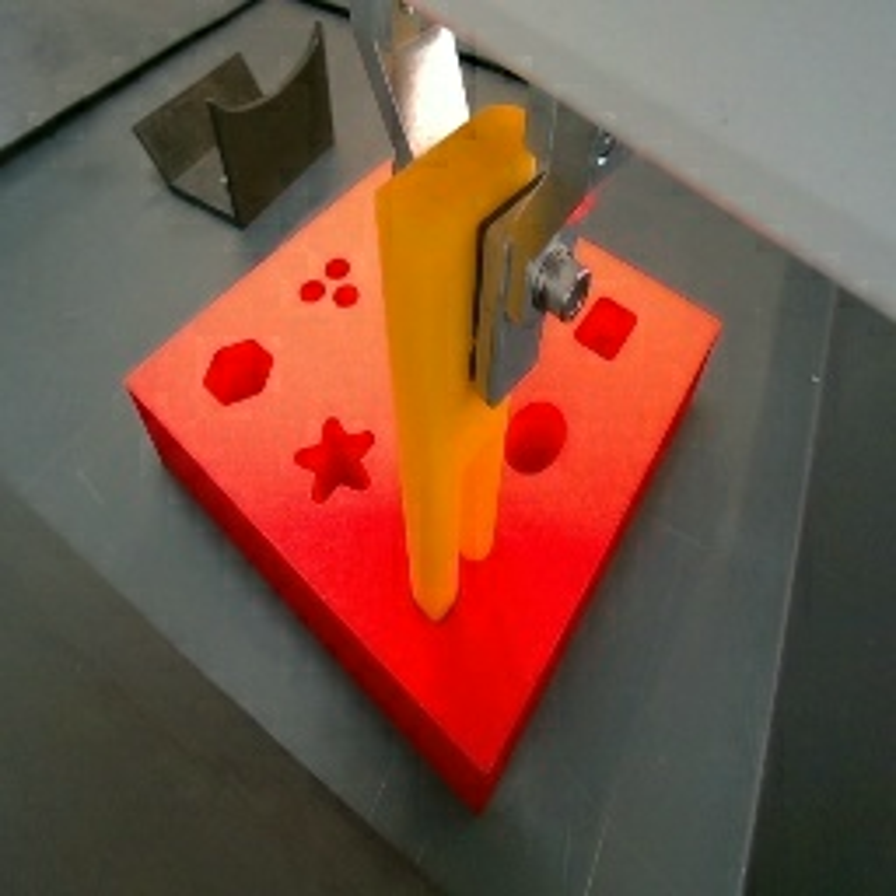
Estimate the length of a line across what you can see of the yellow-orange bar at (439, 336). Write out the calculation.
Real size ≈ 12.4 cm
Edges: (412, 583), (462, 128)
Size in the image = √((462 − 412)² + (583 − 128)²) = 458 px
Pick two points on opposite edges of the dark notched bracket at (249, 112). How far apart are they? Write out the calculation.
Real size ≈ 11.6 cm
Edges: (217, 67), (293, 176)
Size in the image = √((293 − 217)² + (176 − 67)²) = 133 px
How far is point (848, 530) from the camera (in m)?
0.260
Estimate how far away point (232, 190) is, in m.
0.405
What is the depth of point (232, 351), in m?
0.291
